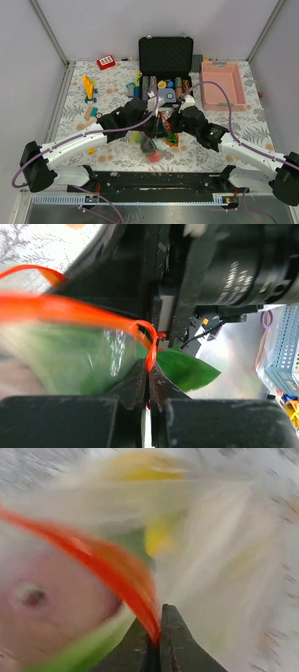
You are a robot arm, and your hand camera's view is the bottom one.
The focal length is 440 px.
In this image, the depth of the spot at x=48, y=472 is roughly 40.7 cm.
The spot at x=143, y=633 lies at a distance from the spot at x=197, y=458 of about 22.9 cm.
The distance from the camera to the spot at x=197, y=458 exceeds that to the spot at x=293, y=547 by 4.3 cm.
The spot at x=143, y=633 appears at a camera distance of 11.6 cm.
The spot at x=297, y=454 is at a depth of 28.2 cm.
The distance from the camera to the spot at x=20, y=463 is 43.1 cm.
The z-distance from the camera to the spot at x=166, y=616 is 13.1 cm.
